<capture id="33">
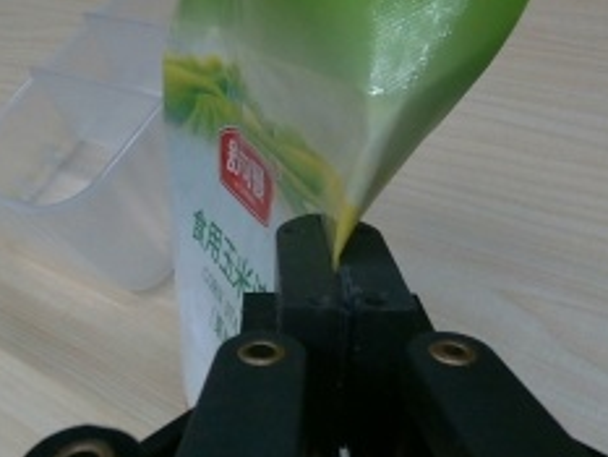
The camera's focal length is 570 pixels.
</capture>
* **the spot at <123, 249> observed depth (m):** 0.253
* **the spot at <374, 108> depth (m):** 0.086
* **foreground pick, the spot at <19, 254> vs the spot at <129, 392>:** spot at <129, 392>
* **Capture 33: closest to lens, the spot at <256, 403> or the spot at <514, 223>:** spot at <256, 403>
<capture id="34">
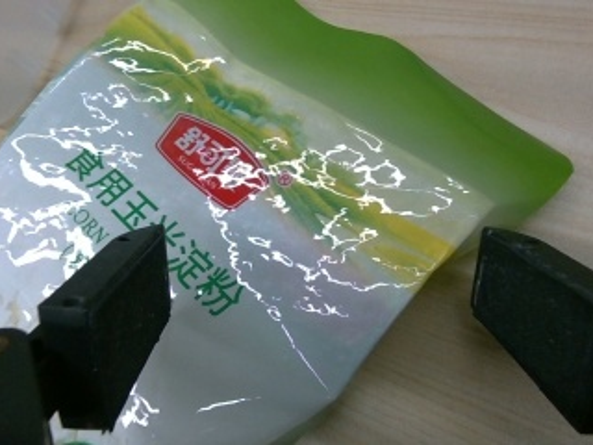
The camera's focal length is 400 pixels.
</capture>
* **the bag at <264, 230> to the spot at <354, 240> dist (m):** 0.025
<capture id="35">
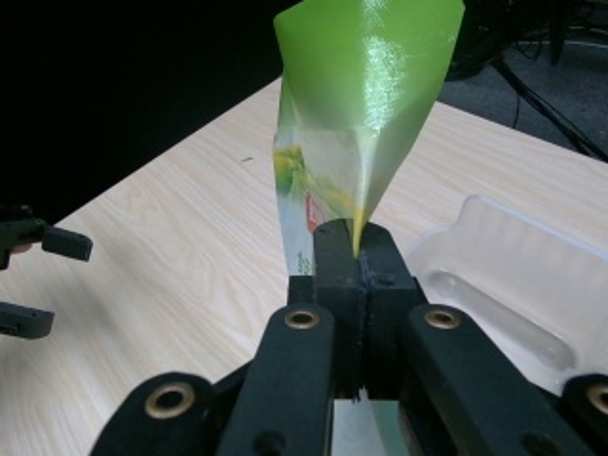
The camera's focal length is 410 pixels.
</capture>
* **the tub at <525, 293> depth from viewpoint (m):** 0.312
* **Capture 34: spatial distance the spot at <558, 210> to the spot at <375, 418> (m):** 0.077
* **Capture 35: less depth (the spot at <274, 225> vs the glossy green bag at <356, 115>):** glossy green bag at <356, 115>
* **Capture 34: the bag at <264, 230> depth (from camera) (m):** 0.109
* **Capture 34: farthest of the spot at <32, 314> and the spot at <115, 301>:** spot at <32, 314>
